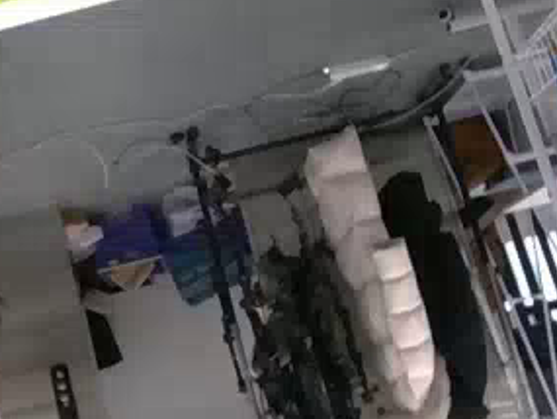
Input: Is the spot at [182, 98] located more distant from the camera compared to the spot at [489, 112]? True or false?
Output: false
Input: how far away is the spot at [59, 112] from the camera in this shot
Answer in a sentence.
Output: Seen from the camera, the spot at [59, 112] lies at a depth of 2.82 m.
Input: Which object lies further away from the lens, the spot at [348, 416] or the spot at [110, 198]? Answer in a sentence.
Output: Seen from the camera, of the spot at [348, 416] and the spot at [110, 198] the further one is the spot at [110, 198].
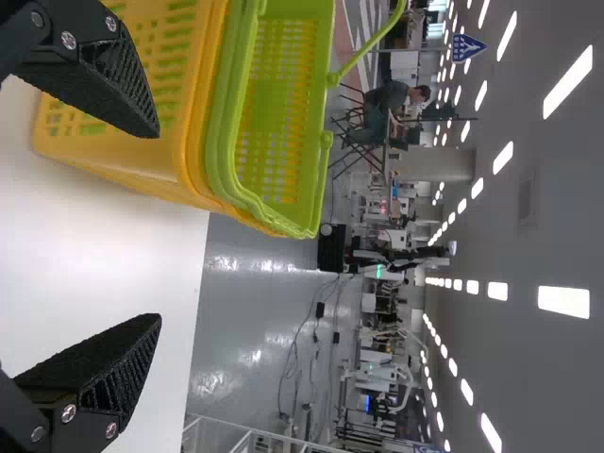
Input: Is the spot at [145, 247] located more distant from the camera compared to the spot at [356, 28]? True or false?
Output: false
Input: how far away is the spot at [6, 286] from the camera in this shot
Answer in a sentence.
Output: Seen from the camera, the spot at [6, 286] lies at a depth of 0.32 m.
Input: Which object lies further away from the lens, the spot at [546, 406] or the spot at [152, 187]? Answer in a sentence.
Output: Seen from the camera, of the spot at [546, 406] and the spot at [152, 187] the further one is the spot at [546, 406].
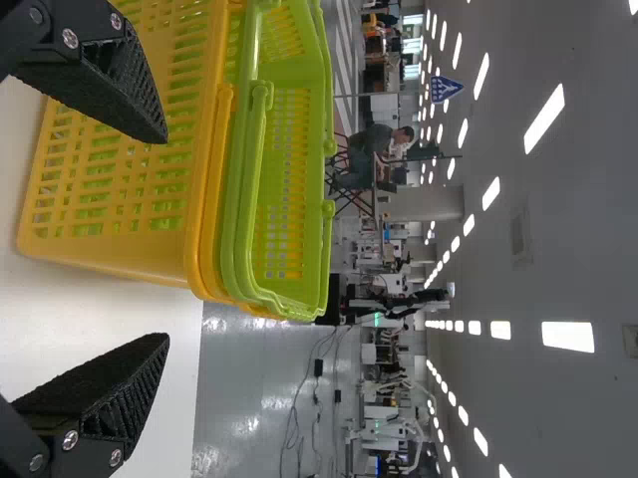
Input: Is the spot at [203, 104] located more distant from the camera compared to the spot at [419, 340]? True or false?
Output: false
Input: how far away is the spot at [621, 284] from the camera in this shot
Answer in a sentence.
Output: Seen from the camera, the spot at [621, 284] lies at a depth of 3.07 m.
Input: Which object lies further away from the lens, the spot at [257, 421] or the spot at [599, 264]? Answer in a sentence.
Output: Seen from the camera, of the spot at [257, 421] and the spot at [599, 264] the further one is the spot at [599, 264].
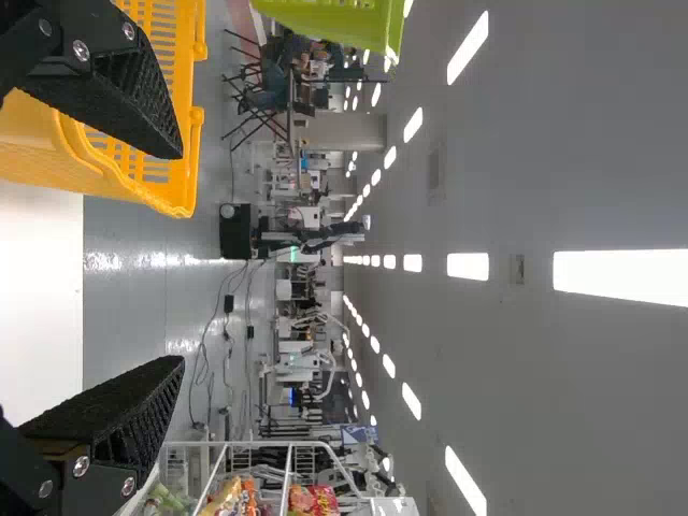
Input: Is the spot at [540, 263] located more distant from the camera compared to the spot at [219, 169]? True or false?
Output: false
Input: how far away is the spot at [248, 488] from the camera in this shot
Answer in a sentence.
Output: Seen from the camera, the spot at [248, 488] lies at a depth of 1.65 m.
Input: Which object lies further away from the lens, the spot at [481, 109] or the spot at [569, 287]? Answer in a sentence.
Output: Seen from the camera, of the spot at [481, 109] and the spot at [569, 287] the further one is the spot at [481, 109].
